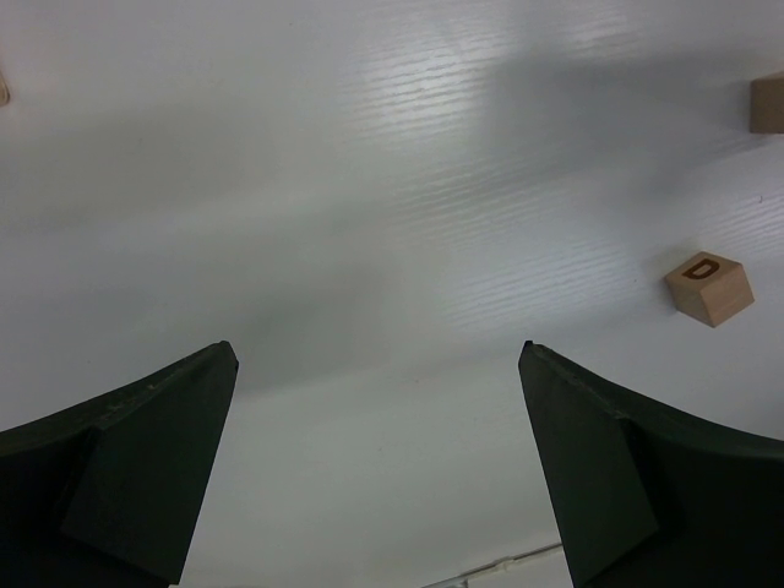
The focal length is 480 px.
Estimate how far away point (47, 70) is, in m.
0.207
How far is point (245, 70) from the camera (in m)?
0.220
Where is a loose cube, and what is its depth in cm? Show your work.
Location: (708, 288)
Endpoints: (691, 258), (729, 318)
Size in pixels = √((729 − 691)² + (318 − 258)²) = 71 px
Physical size ≈ 4.1 cm
Depth = focal length × physical size ÷ size in pixels = 480 × 4.1 ÷ 71 = 27.7 cm
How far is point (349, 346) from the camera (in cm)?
27.7
